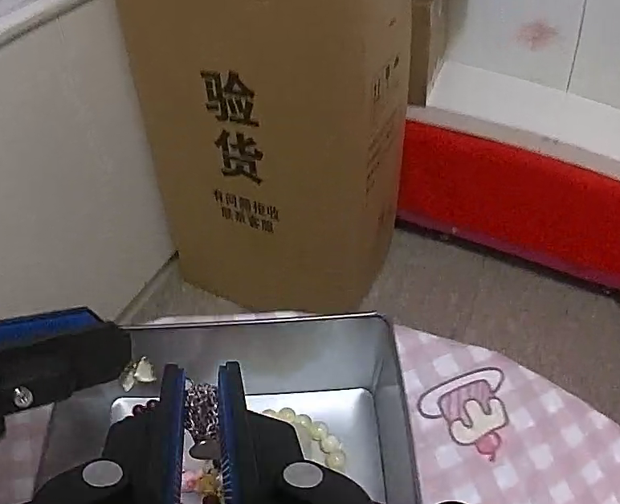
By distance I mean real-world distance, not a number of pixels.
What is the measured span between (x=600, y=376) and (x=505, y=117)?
0.646 meters

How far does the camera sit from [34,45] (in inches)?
25.56

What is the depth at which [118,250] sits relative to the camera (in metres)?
1.014

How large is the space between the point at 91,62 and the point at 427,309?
0.923 metres

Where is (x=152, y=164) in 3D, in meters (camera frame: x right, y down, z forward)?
(-0.336, -0.192, 1.028)

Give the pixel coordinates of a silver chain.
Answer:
(201,409)

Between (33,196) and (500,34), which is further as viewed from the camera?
(500,34)

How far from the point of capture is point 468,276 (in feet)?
4.152

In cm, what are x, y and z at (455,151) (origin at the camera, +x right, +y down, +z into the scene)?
(34.0, -22.4, 109.2)

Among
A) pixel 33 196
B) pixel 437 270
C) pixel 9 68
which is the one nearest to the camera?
pixel 9 68

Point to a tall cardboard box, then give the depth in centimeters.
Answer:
(273, 102), 77.9 centimeters

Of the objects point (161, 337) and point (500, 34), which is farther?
point (500, 34)

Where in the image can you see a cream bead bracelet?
(309, 432)

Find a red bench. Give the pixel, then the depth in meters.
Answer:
(538, 190), 1.064 meters

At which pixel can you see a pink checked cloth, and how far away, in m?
(546,480), 0.221 m

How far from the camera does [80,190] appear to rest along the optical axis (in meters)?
0.853

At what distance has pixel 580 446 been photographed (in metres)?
0.232

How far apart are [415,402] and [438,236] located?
3.769 feet

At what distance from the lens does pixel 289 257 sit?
3.365 ft

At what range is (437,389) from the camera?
0.262 m

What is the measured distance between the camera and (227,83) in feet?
2.581

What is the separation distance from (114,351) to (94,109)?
31.96 inches
